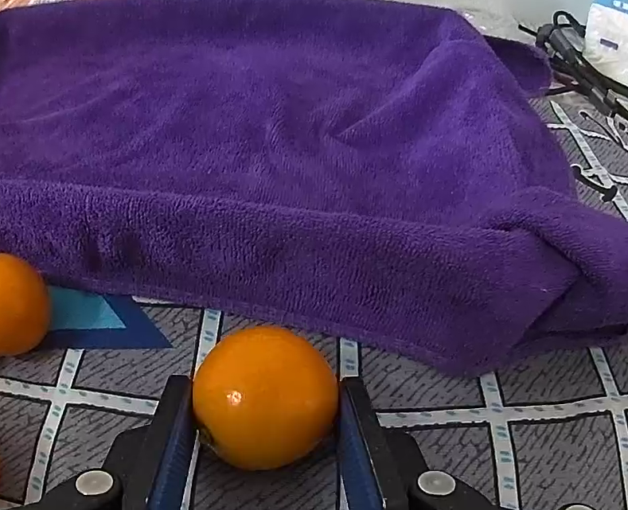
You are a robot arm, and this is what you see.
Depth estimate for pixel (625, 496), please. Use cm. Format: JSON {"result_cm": 10.7}
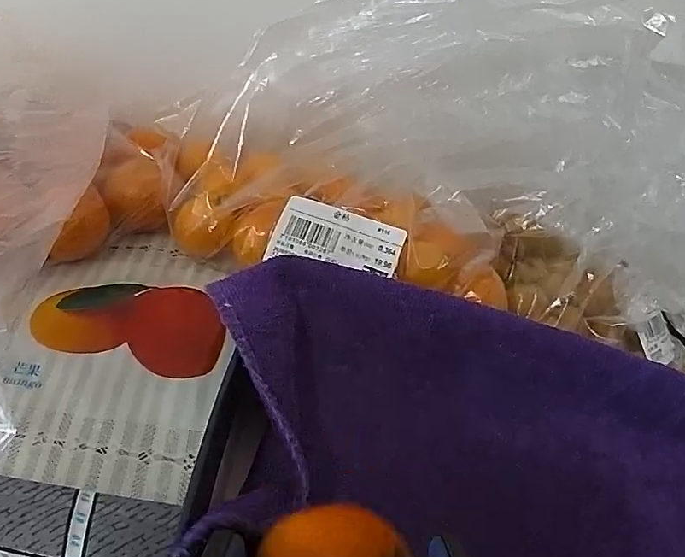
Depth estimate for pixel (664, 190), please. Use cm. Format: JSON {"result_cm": 27.2}
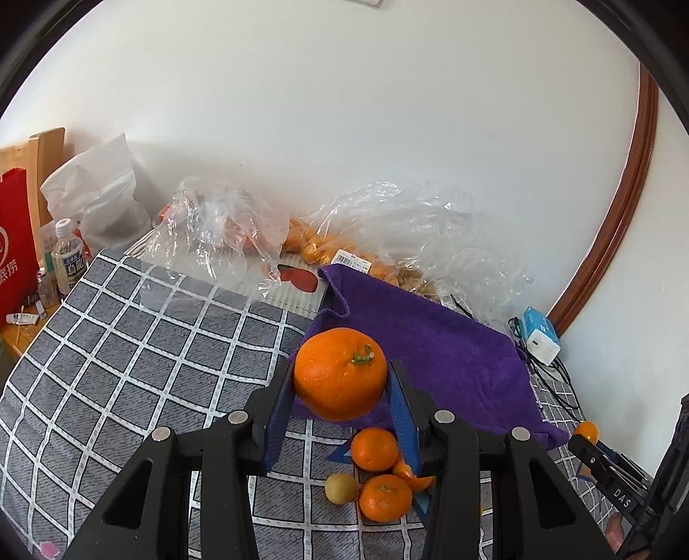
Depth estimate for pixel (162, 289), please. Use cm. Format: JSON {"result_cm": 23.7}
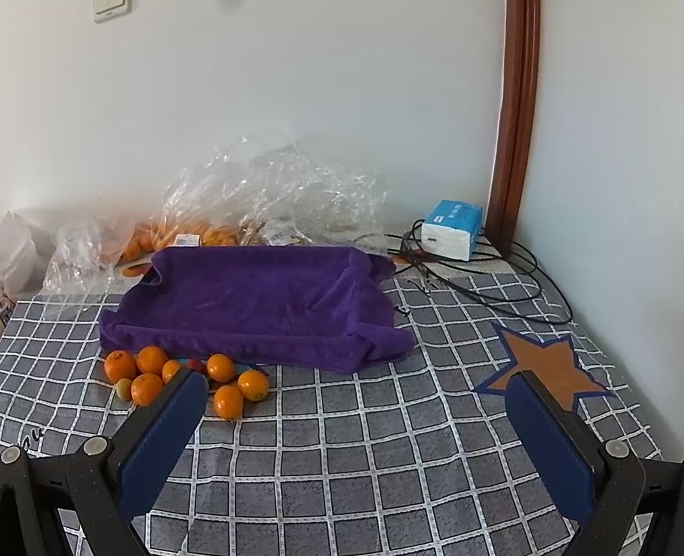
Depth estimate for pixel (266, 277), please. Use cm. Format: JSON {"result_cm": 53.6}
